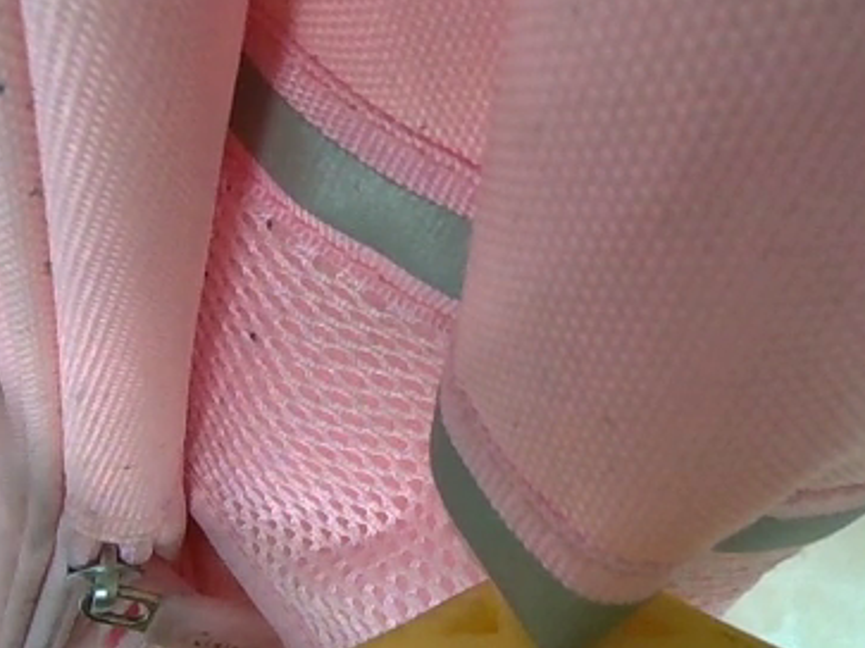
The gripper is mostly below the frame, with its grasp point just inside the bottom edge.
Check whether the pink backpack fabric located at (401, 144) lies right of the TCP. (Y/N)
N
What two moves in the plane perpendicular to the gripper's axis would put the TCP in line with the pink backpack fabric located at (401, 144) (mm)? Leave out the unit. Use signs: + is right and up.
-15, 45
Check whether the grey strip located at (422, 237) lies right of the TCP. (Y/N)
N
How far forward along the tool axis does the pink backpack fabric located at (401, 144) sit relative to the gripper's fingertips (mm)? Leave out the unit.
16
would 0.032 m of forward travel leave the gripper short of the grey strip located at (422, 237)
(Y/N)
N
